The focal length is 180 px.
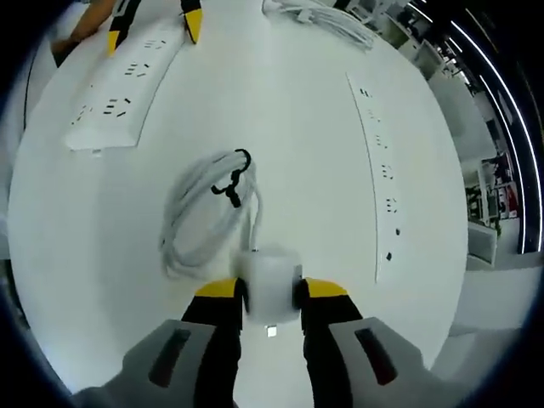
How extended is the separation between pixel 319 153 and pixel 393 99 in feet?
0.83

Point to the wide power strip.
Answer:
(120, 85)

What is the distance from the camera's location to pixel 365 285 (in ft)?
0.52

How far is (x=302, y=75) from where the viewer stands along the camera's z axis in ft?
0.57

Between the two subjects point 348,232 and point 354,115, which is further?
point 354,115

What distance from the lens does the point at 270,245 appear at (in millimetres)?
136

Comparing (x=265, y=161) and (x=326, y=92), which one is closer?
(x=265, y=161)

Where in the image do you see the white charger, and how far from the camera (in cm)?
[268, 284], 9.8 cm

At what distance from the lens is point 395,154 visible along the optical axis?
203 millimetres

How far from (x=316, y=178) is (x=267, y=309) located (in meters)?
0.11

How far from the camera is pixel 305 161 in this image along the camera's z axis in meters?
0.16

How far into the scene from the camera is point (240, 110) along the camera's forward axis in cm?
14.5

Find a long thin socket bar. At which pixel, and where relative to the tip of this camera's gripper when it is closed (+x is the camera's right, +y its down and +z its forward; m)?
[378,170], offset (0.116, -0.094, 0.057)

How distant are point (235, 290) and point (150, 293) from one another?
0.08 metres

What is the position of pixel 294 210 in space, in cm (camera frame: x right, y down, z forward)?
(1.9, 0.6, 14.6)

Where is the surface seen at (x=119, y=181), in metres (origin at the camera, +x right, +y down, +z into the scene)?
(-0.124, -0.017, 0.107)

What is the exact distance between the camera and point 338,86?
191 millimetres

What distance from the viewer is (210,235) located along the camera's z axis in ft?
0.41

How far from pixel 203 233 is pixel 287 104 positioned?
142 mm

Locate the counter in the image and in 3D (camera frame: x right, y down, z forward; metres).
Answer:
(314, 153), at (0.040, -0.046, 0.160)

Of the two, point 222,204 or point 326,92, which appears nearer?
point 222,204
